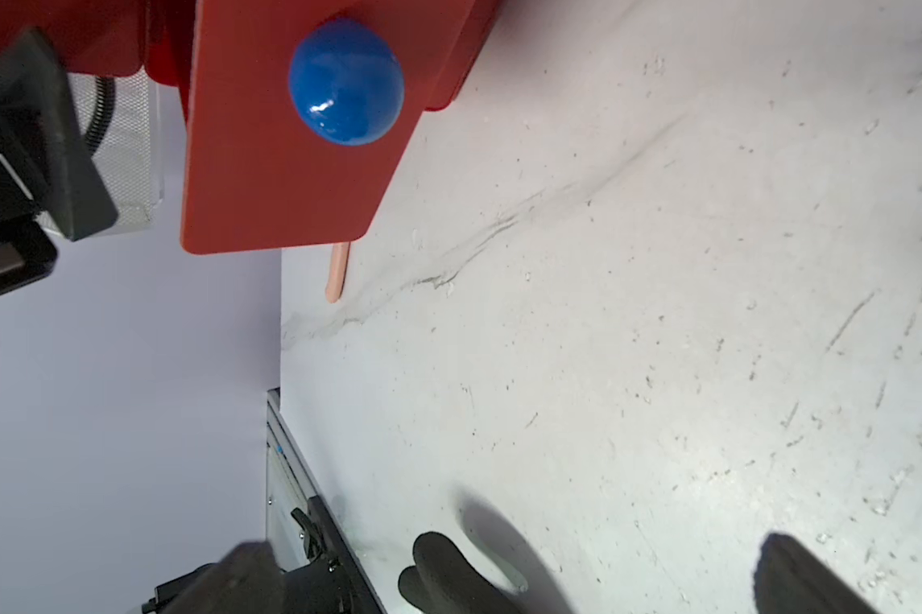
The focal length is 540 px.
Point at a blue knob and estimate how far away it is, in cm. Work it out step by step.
Location: (348, 77)
Endpoints: (307, 123), (386, 44)
Span in pixels = sqrt((386 - 307)^2 + (123 - 44)^2) = 112 px
True span ≈ 3.1 cm
Depth = focal length * true span / span in pixels = 540 * 3.1 / 112 = 14.9 cm
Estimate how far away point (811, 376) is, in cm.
16.2
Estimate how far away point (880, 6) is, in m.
0.143
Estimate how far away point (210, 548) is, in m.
0.752
